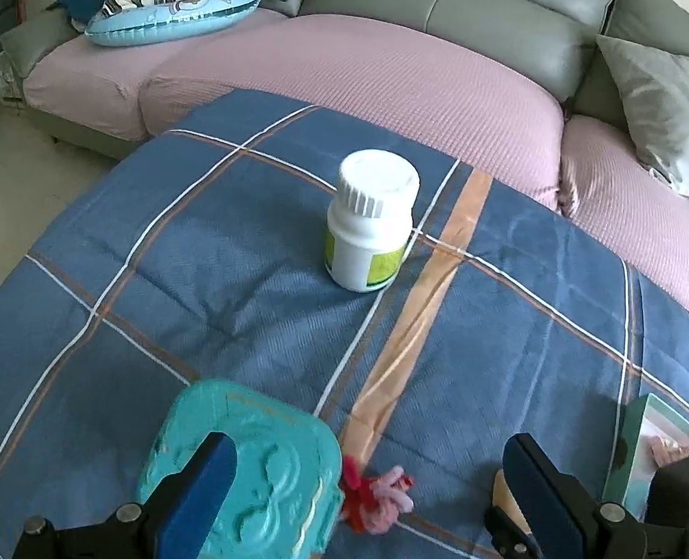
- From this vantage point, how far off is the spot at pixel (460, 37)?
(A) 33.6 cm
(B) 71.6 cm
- B
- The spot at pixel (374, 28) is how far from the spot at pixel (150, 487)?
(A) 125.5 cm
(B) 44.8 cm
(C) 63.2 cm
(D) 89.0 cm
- D
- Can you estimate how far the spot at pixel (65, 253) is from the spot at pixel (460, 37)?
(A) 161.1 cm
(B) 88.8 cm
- B
